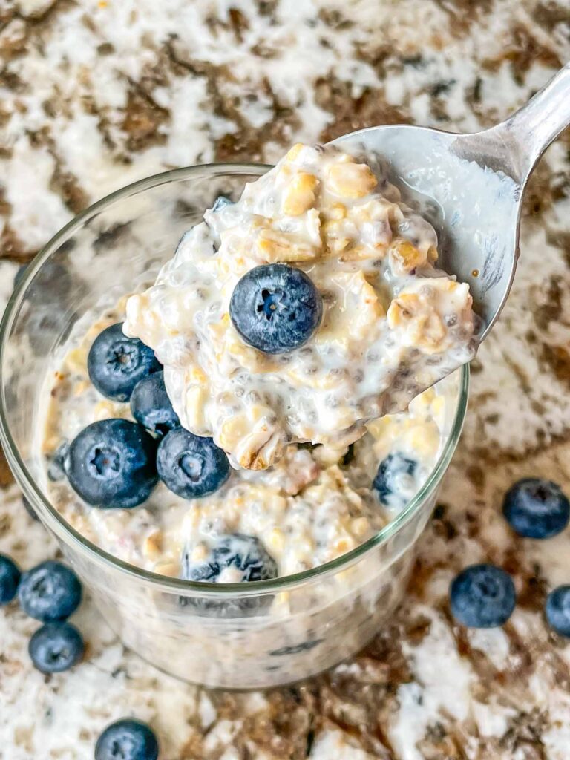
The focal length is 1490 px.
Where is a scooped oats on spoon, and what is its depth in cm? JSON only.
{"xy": [303, 309], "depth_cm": 24.9}
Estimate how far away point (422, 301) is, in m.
0.254
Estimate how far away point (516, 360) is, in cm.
35.8
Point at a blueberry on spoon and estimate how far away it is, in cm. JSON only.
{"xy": [276, 308], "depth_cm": 24.6}
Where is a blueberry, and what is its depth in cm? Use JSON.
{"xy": [230, 570], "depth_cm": 27.6}
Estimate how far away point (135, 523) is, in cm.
28.7
